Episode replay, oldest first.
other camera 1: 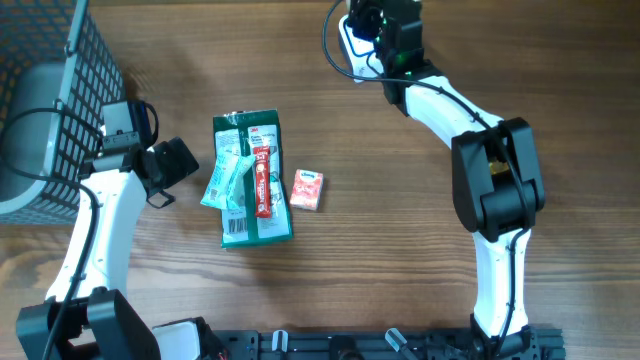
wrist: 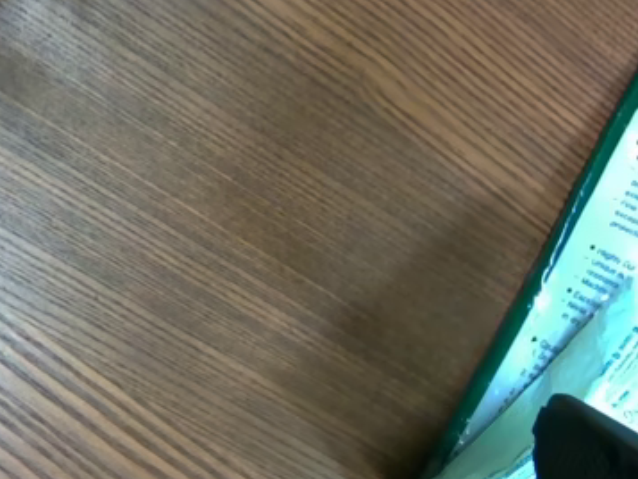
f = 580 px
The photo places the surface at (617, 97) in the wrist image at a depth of one hundred ninety-seven millimetres.
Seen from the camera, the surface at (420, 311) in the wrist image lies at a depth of one hundred ninety-five millimetres.
